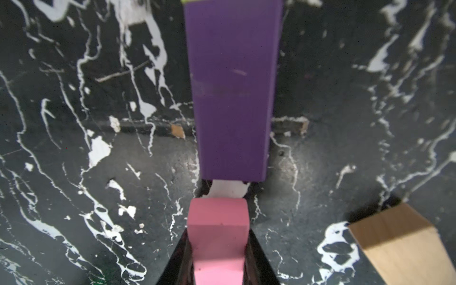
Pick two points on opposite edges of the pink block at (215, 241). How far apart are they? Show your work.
True size ≈ 2.7 cm
Edge pixels: (189, 241), (247, 241)
Apparent size = 247 - 189 = 58 px
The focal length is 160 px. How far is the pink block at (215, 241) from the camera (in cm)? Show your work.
Depth = focal length × true size / apparent size = 160 × 2.7 / 58 = 7.4 cm
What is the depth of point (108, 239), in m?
0.12
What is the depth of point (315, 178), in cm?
8.1
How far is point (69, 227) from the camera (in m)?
0.12
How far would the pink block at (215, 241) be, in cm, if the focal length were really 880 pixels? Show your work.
Depth = focal length × true size / apparent size = 880 × 2.7 / 58 = 41.0 cm
